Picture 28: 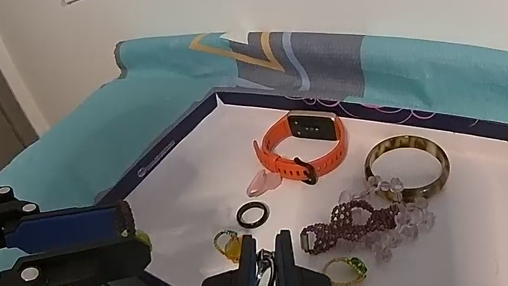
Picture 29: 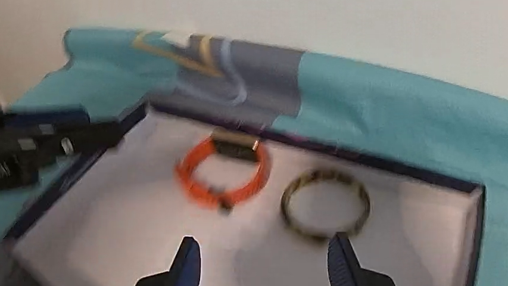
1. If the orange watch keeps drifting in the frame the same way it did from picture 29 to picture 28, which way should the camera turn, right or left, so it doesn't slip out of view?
right
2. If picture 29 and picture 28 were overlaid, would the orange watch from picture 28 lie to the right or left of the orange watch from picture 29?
right
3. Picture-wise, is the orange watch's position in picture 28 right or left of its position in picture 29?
right
